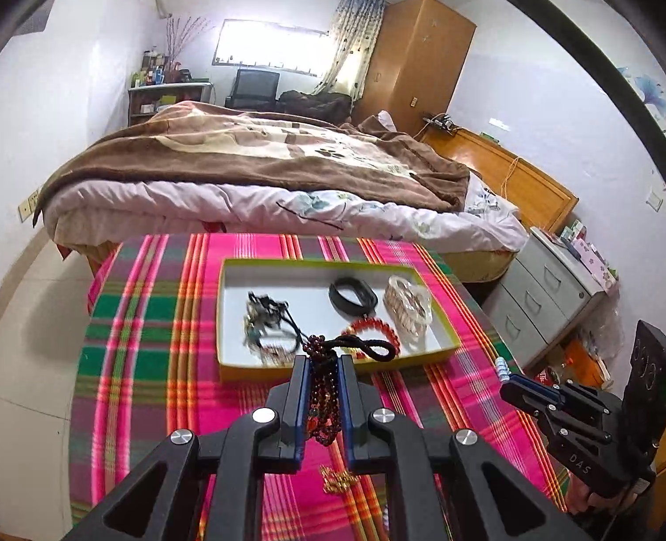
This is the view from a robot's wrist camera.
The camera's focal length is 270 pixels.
What's the z-distance of point (137, 127) from the camera? In meters, please. Reply in plain English.
=> The camera is 0.70 meters from point (137, 127).
Report the depth value at point (438, 130). In meters, please. Reply in plain English.
=> Around 1.94 meters.
Would point (467, 97) be more than 0.7 meters from the camera in this shot? Write 1 for yes and 0 for no.
=> 1
What's the depth to point (435, 127)? In meters, please. Reply in plain English.
=> Looks like 1.93 meters.
Out of point (325, 102) and point (263, 232), which is closer in? Reply in plain English.
=> It's point (263, 232).
Quick one: depth of point (259, 173)? In meters, please. Reply in plain English.
=> 0.75 meters, roughly.
how far away is point (137, 127) from point (325, 102)
In meters, please. Reply in plain English.
=> Straight line: 1.99 meters.
